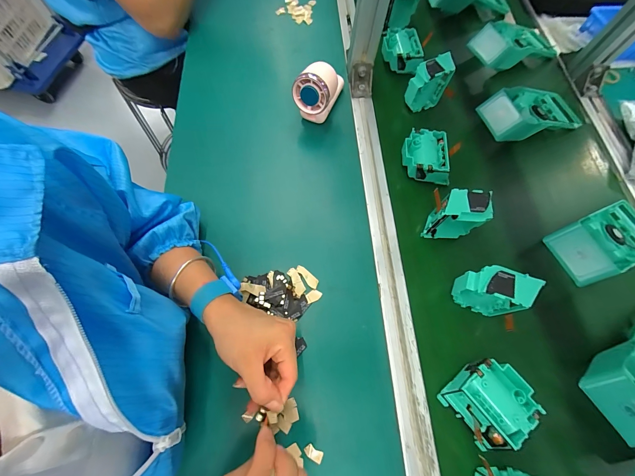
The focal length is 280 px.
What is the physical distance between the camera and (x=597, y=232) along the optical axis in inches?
16.42

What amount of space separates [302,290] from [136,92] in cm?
80.8

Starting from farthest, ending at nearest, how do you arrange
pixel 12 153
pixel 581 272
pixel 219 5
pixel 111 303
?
pixel 219 5 > pixel 581 272 > pixel 111 303 > pixel 12 153

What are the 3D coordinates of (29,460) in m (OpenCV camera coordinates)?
(-0.171, 0.132, 0.169)

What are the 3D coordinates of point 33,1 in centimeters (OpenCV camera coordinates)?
(-124.5, -103.8, 124.8)

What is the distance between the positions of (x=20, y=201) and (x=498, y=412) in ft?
1.436

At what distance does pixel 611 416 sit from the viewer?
0.322 meters

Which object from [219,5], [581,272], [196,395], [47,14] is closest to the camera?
[196,395]

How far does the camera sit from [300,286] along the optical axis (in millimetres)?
374

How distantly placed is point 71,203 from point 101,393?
14.2 cm

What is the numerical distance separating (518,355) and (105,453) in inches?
17.57

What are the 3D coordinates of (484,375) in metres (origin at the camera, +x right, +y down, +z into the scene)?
(0.185, 0.153, 0.316)

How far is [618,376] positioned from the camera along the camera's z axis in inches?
12.42

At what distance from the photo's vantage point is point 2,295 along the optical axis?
13.9 cm

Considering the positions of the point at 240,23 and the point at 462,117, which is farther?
the point at 240,23

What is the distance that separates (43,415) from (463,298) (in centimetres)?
40.9

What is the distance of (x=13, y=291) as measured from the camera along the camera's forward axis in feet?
0.468

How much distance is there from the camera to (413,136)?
0.446 m

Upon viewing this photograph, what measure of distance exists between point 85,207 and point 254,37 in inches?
23.91

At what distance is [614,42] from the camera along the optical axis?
49.7cm

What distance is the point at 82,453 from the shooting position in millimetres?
196

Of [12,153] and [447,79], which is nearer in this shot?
[12,153]
